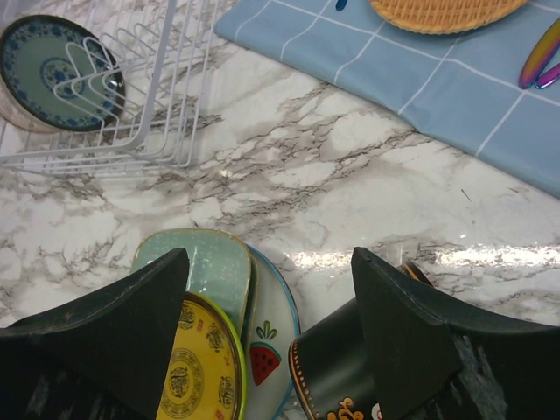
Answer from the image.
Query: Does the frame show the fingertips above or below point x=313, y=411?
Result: above
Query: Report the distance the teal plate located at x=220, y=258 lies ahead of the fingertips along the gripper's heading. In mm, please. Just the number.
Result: 98
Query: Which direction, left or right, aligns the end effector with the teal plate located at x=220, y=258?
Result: left
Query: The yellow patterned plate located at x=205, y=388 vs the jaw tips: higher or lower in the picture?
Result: lower
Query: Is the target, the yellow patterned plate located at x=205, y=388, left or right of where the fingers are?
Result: left
